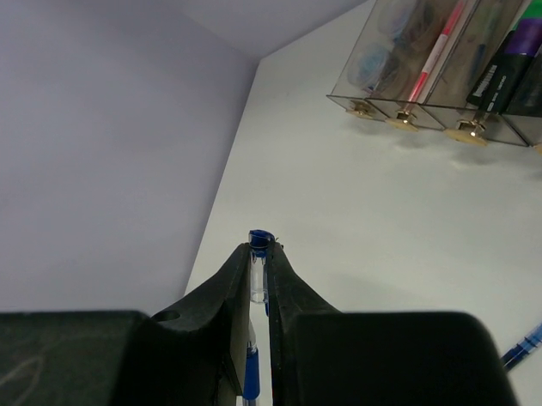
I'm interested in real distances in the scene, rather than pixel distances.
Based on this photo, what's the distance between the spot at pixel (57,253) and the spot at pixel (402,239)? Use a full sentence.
The actual distance between the spot at pixel (57,253) and the spot at pixel (402,239) is close to 0.638 m.
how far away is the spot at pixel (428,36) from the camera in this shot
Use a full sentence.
Seen from the camera, the spot at pixel (428,36) lies at a depth of 0.403 m.
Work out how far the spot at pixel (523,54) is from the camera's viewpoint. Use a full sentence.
The camera depth at the spot at pixel (523,54) is 0.297 m.
